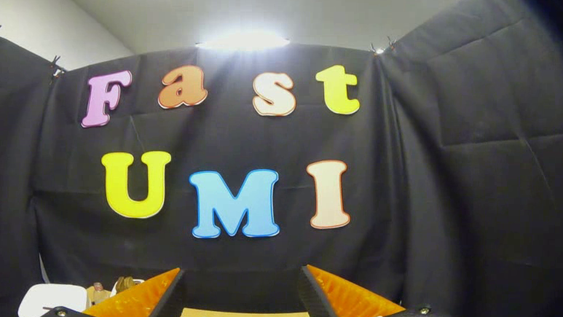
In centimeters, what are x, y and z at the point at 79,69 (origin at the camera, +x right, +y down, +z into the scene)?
(-108.8, -61.2, 85.6)

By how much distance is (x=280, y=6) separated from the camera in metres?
2.14

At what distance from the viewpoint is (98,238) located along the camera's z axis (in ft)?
2.44

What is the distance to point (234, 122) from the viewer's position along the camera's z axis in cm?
95.2

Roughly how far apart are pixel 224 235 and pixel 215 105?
0.62 meters

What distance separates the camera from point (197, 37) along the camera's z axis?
2552mm

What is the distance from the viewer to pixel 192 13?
6.746ft

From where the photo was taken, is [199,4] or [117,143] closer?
[117,143]

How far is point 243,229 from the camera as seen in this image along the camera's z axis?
0.88 m

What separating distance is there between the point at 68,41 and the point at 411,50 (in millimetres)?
2930

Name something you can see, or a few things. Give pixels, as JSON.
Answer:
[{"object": "white rice cooker", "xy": [53, 300]}, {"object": "chopstick holder", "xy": [124, 284]}]

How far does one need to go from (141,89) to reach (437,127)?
4.096 ft

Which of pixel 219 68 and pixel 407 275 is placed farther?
pixel 219 68

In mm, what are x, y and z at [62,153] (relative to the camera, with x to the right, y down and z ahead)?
(-1029, -53, 752)

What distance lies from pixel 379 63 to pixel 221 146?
0.96m

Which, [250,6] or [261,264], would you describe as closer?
[261,264]

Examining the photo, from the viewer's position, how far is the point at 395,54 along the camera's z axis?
962mm

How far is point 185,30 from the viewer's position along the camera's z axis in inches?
93.10
